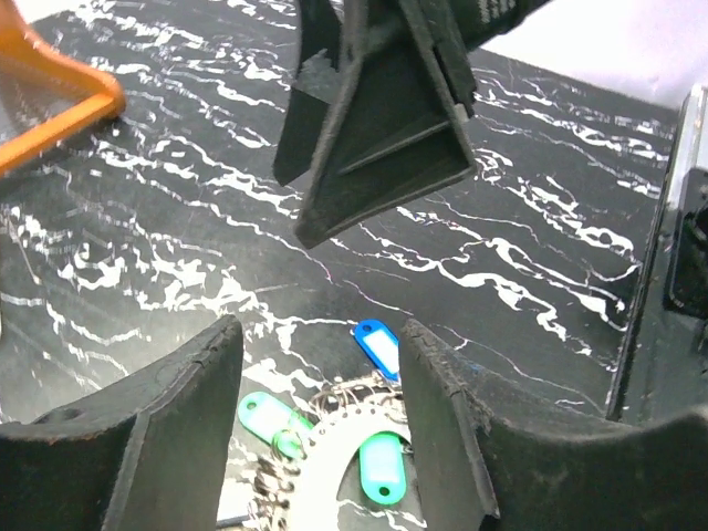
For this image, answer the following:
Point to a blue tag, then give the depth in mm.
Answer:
(377, 346), 301 mm

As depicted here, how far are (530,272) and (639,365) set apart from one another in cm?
9.3

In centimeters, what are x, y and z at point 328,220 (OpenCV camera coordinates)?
(-1.1, -1.9, 20.5)

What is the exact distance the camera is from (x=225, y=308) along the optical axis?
31.2 cm

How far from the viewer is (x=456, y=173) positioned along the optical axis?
19.5 centimetres

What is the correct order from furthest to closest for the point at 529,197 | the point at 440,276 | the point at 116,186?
the point at 529,197
the point at 116,186
the point at 440,276

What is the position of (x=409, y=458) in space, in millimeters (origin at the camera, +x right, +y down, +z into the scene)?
(30, 105, 261)

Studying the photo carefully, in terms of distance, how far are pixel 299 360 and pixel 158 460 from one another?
8.71 inches

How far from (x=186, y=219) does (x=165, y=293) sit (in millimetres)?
72

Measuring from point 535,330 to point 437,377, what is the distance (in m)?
0.258

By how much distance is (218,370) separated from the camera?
0.113 metres

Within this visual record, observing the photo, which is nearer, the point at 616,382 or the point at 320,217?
the point at 320,217

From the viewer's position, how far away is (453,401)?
8.6 cm

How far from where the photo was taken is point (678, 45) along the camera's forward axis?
58.0 cm

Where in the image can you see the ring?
[344, 445]

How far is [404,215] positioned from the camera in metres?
0.392

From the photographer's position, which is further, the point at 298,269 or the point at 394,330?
the point at 298,269

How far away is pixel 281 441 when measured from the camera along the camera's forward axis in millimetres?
253

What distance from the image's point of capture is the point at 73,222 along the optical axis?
34.5 cm
